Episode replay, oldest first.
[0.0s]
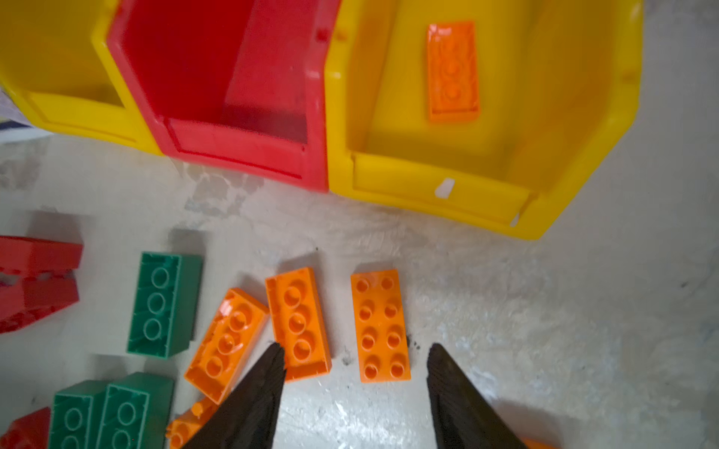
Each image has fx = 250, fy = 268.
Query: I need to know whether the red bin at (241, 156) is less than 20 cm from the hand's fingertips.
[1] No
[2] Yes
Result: 2
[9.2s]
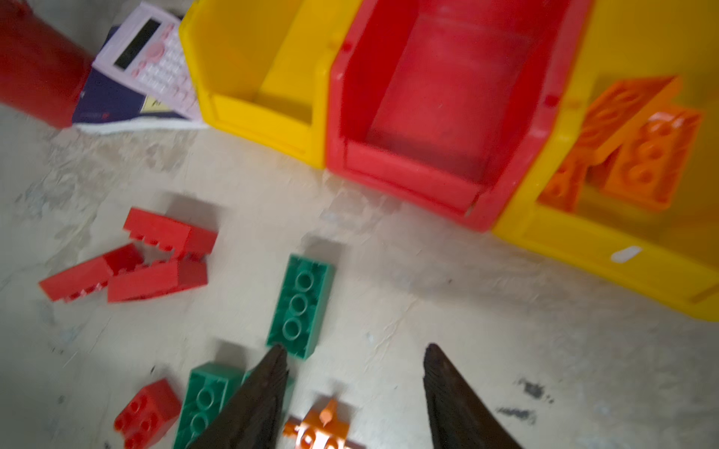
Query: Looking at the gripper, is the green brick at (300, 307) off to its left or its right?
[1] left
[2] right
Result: 1
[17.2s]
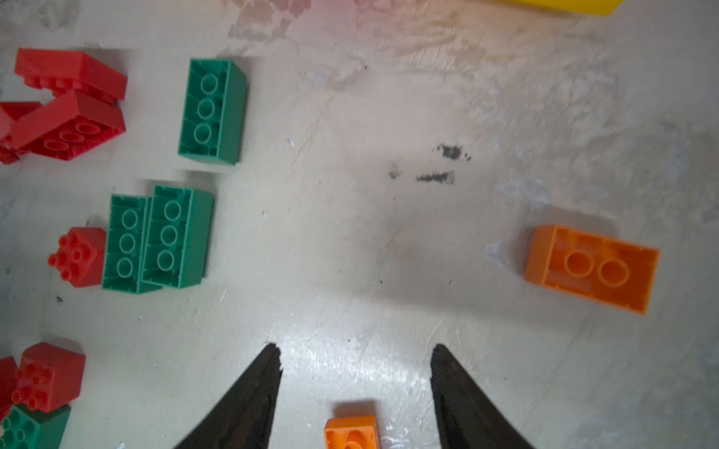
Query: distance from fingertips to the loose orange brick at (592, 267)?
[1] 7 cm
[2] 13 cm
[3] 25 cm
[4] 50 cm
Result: 2
